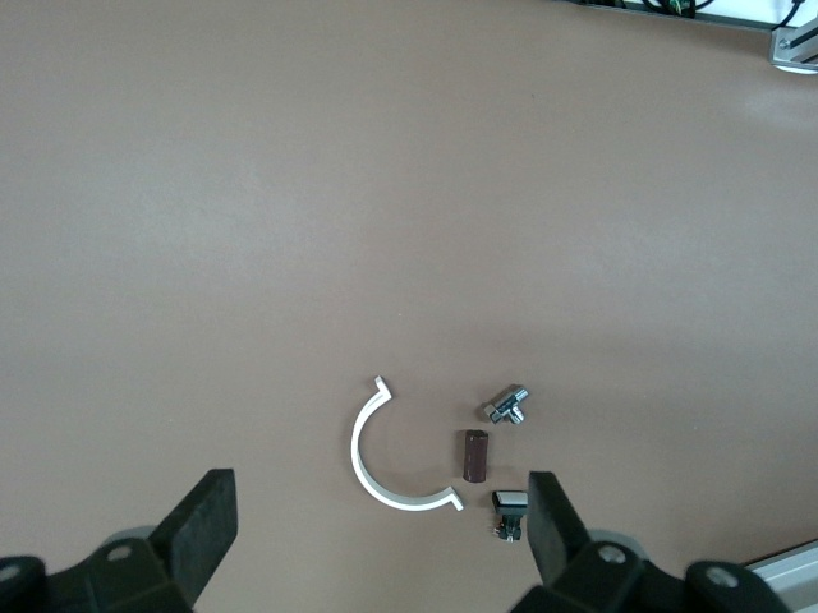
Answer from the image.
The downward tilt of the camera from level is 85°.
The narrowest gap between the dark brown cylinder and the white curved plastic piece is 0.8 in.
